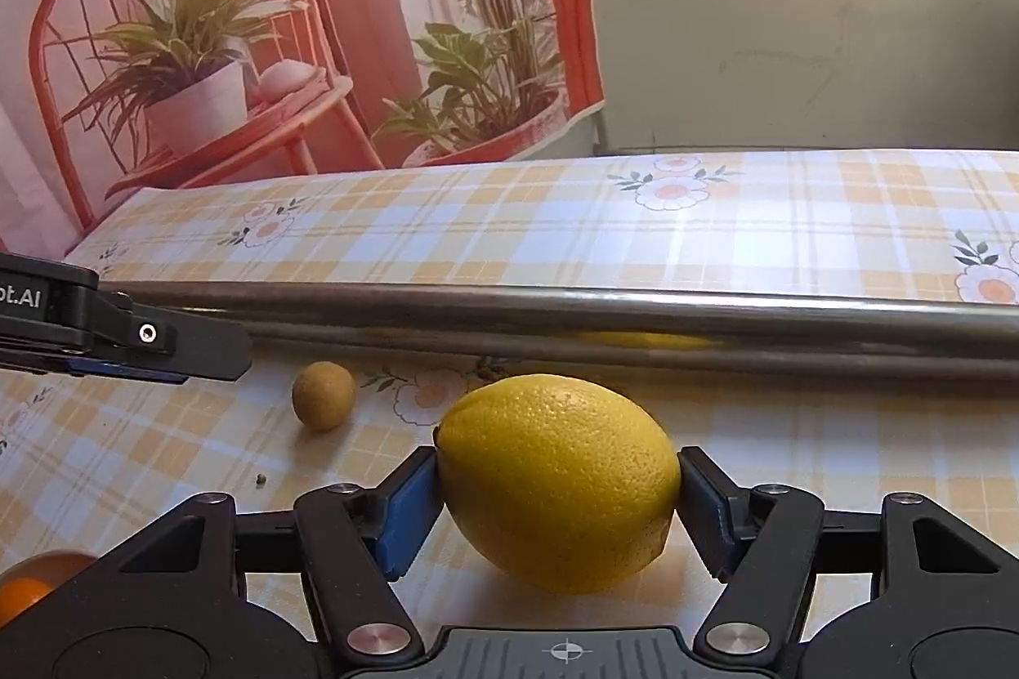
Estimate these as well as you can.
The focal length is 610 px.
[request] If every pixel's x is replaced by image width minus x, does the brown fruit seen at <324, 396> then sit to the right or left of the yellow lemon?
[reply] right
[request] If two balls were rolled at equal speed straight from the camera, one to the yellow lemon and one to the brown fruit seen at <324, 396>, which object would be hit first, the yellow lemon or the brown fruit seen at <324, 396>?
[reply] the yellow lemon
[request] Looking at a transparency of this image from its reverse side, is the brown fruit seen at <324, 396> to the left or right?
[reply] right
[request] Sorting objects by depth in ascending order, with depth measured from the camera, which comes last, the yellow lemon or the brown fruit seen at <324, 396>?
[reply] the brown fruit
